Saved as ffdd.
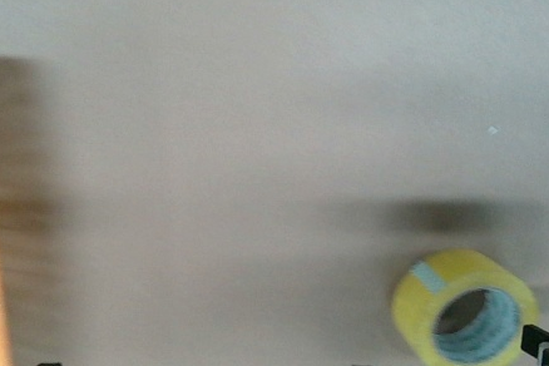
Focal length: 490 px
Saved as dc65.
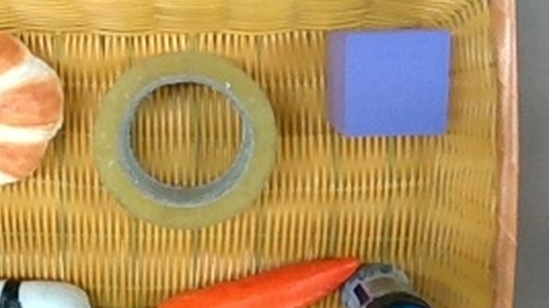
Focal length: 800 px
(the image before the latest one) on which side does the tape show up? right
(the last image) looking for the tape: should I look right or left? left
